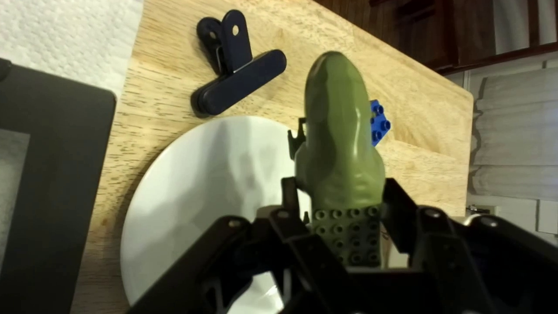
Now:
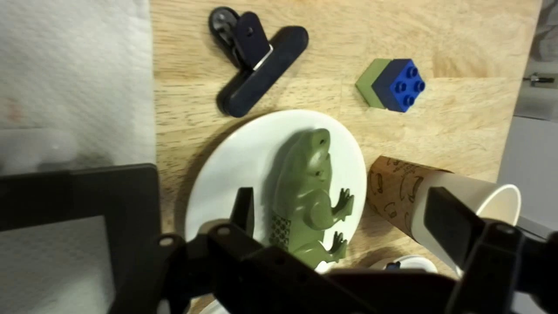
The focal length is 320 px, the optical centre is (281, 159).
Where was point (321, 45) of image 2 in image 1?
[296, 79]
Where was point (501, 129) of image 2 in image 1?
[458, 208]
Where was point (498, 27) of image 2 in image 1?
[443, 112]
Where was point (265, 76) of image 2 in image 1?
[242, 86]
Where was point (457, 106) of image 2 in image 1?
[418, 173]
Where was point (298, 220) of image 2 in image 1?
hidden
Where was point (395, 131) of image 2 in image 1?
hidden
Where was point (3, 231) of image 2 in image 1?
out of view
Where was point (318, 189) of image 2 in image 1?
hidden
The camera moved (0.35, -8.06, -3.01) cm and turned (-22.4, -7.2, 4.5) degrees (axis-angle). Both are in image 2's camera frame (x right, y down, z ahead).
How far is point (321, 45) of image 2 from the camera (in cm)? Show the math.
Match in image 1: (296, 79)
Lens distortion: small
With the camera's turn undone = (296, 79) rotated by (22.4, 7.2, -4.5) degrees = (331, -83)
Shift in y = -83 − 45 = -128 px
Pixels from centre = -83 − 159 = -242 px
Depth = (focal length × move down − pixels from centre × move ahead) / shift = (320 × (-8.06) − (-242) × (-3.01)) / (-128) = (-2579.2 − 728.42) / (-128) = -3307.62 / (-128) = 25.8 cm
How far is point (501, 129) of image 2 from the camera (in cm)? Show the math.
Match in image 1: (458, 208)
Lens distortion: small
With the camera's turn undone = (458, 208) rotated by (22.4, 7.2, -4.5) degrees = (519, 62)
Shift in y = 62 − 129 = -67 px
Pixels from centre = 62 − 159 = -97 px
Depth = (focal length × move down − pixels from centre × move ahead) / shift = (320 × (-8.06) − (-97) × (-3.01)) / (-67) = (-2579.2 − 291.97) / (-67) = -2871.17 / (-67) = 42.9 cm
